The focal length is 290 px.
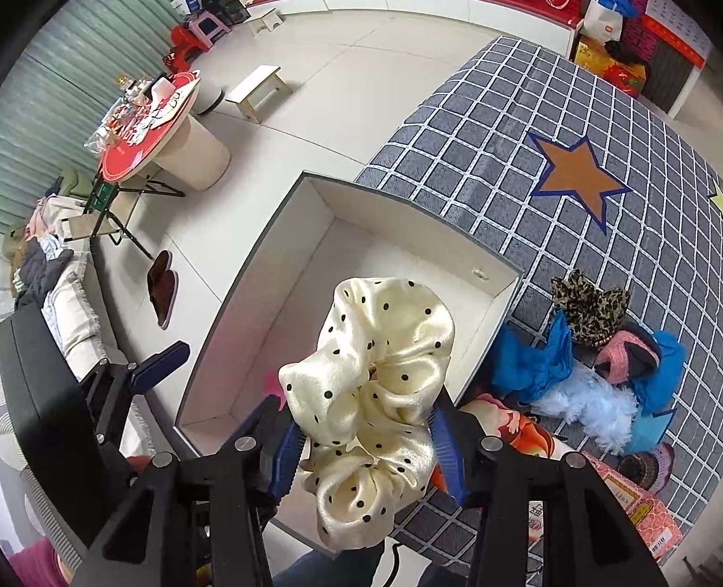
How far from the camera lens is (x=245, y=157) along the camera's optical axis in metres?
1.206

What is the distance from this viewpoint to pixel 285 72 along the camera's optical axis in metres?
1.327

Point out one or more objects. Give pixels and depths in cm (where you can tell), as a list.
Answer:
- printed carton [648,514]
- leopard-print scrunchie [588,306]: 22.5 cm

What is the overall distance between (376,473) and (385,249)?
0.241 meters

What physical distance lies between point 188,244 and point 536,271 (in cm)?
137.2

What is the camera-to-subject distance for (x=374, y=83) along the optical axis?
1.105m

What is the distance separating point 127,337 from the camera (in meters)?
1.217

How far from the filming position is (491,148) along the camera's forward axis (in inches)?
12.01

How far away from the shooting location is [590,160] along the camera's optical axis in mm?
267

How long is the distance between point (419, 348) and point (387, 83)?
4.588 feet

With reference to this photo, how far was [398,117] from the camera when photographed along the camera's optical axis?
1022mm

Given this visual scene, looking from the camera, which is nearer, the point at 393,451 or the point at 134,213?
the point at 393,451

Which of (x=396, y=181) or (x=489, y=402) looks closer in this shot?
(x=489, y=402)

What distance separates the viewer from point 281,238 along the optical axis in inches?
10.38

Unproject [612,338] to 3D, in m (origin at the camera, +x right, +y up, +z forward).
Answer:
(0.240, -0.038, 0.199)

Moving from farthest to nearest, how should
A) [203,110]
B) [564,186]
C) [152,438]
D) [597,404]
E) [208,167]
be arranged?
[203,110] → [208,167] → [152,438] → [564,186] → [597,404]

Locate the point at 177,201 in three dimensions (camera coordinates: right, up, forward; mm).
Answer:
(-996, 517, 1296)

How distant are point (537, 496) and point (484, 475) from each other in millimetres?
19
